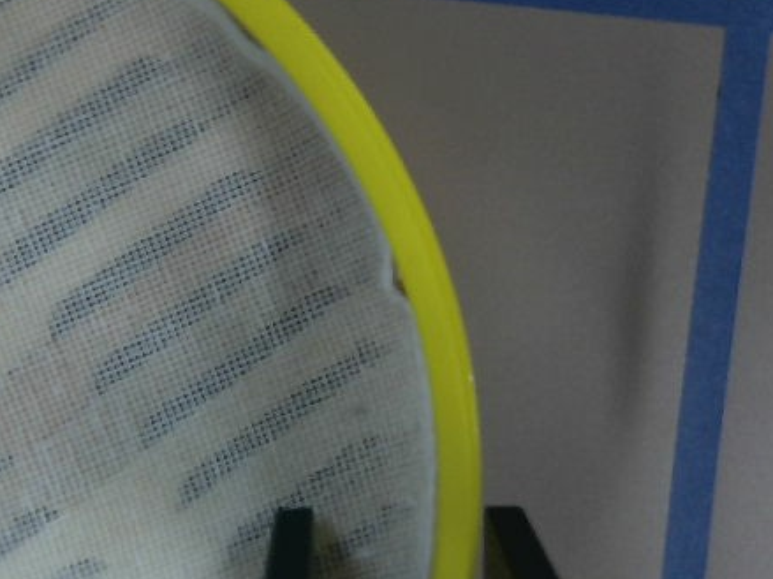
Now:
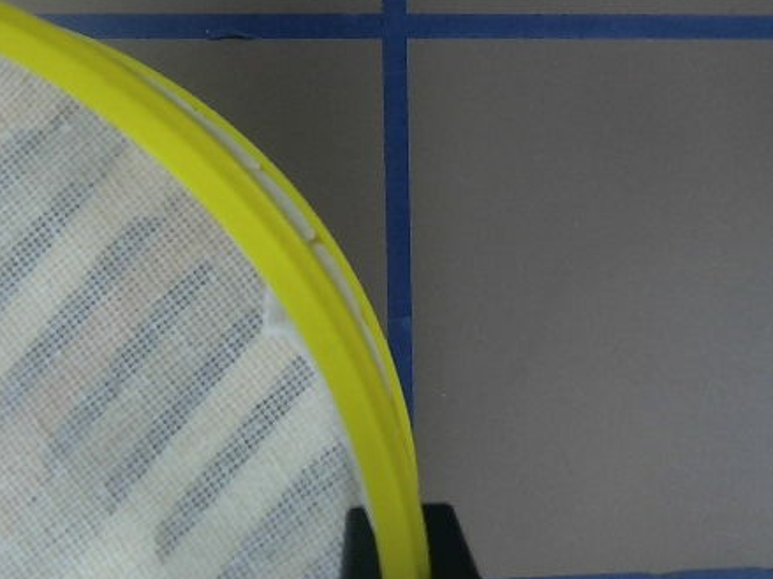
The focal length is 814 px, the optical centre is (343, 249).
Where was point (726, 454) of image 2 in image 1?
out of view
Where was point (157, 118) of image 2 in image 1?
moved
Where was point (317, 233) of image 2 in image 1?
moved
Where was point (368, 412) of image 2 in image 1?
moved
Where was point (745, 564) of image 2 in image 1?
out of view
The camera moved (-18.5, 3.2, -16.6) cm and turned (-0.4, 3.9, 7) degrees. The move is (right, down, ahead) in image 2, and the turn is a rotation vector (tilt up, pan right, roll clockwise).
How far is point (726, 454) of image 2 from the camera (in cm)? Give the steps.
In image 1: out of view, so can't triangulate
Depth by eye ≈ 35.4 cm
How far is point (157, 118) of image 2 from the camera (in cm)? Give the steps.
In image 1: it moved, so can't triangulate
Depth by eye ≈ 11.3 cm
